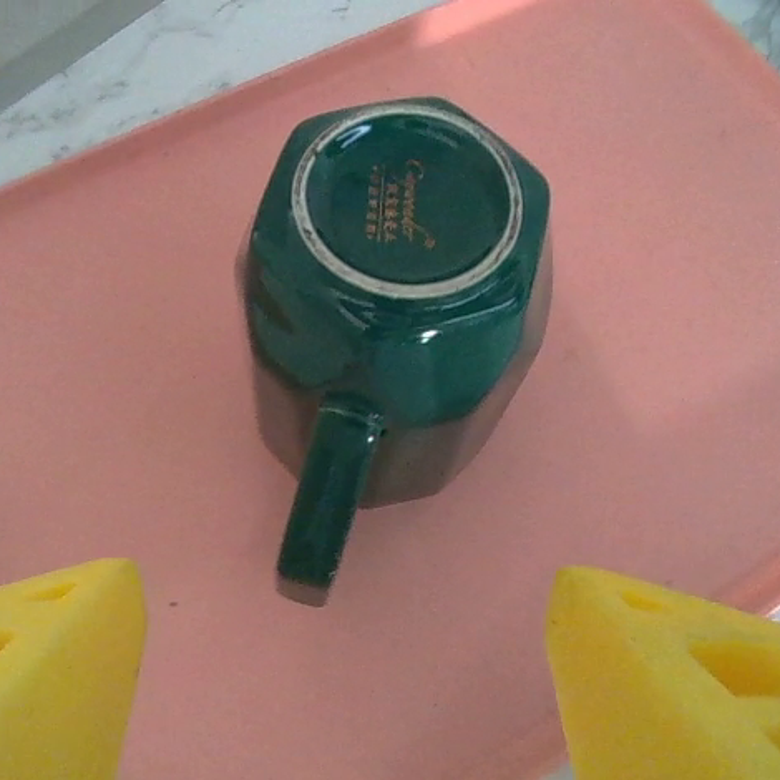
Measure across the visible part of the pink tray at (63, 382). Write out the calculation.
Physical size ≈ 27.7 cm
Edge pixels: (278, 72), (564, 749)
Apparent size = √((564 − 278)² + (749 − 72)²) = 735 px
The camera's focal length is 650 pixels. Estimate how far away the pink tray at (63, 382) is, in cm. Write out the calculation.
Depth = focal length × physical size / apparent size = 650 × 27.7 / 735 = 24.5 cm
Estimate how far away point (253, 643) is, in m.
0.205
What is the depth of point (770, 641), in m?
0.070
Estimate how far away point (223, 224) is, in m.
0.258
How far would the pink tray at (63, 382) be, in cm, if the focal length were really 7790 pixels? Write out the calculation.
Depth = focal length × physical size / apparent size = 7790 × 27.7 / 735 = 293.6 cm
